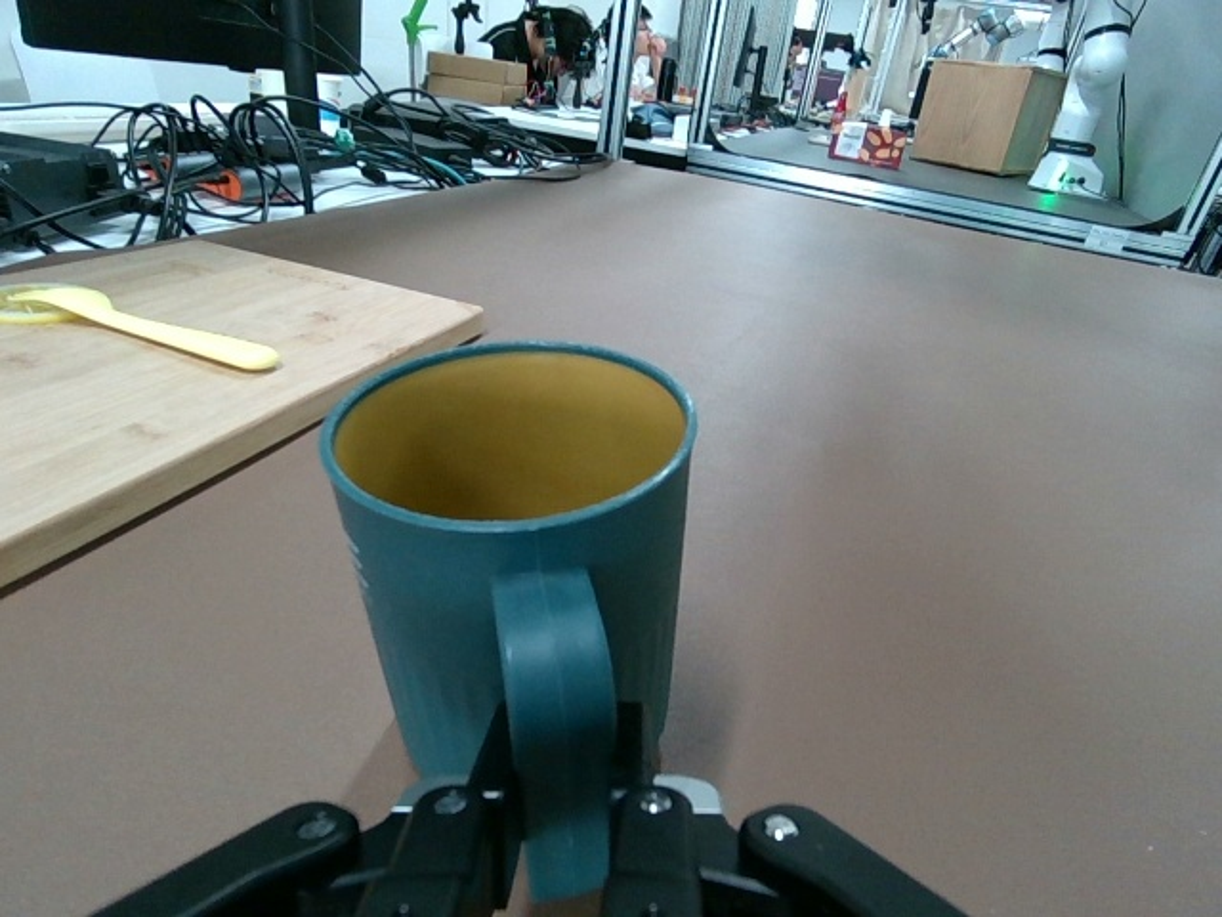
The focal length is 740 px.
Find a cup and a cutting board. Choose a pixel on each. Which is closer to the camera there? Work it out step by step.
Cup: at (510, 476), depth ≈ 19.7 cm
Cutting board: at (121, 421), depth ≈ 29.8 cm
Depths: 19.7 < 29.8
Closer to the camera: cup
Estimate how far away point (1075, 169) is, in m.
2.125
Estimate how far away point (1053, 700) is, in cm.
24.8
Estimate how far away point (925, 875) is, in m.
0.185
